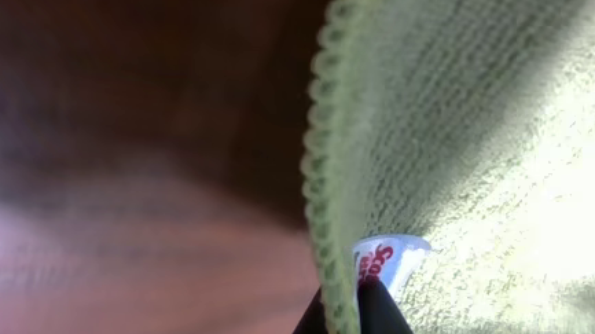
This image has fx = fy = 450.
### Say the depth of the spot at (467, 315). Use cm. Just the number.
13.4

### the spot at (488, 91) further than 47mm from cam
yep

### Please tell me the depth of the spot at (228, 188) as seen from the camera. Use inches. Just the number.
2.7

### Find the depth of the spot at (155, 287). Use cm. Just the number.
8.5

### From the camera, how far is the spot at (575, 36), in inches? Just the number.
2.6

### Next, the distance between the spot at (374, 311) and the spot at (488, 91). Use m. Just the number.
0.041

